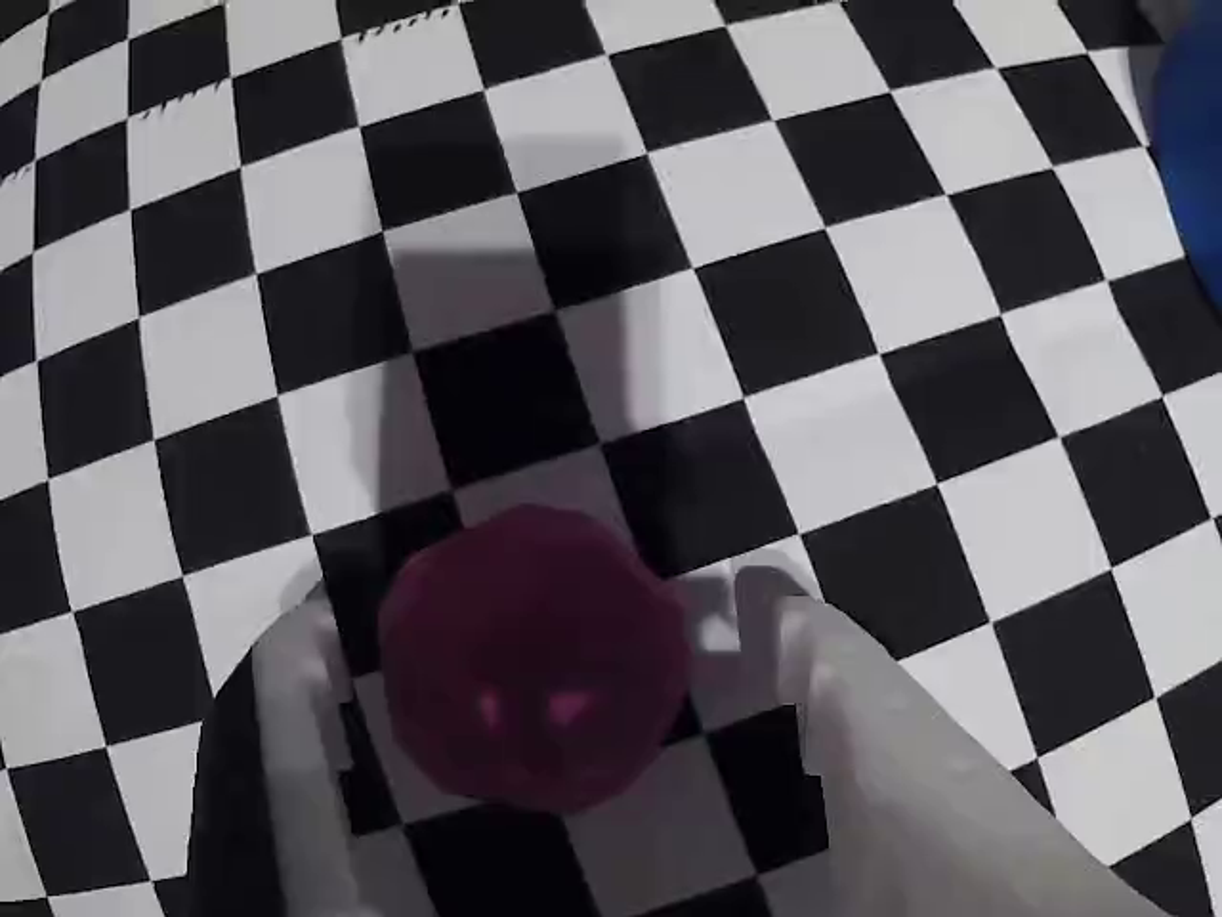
Input: 0.8 inches: is the ball wider than that?
Output: Yes
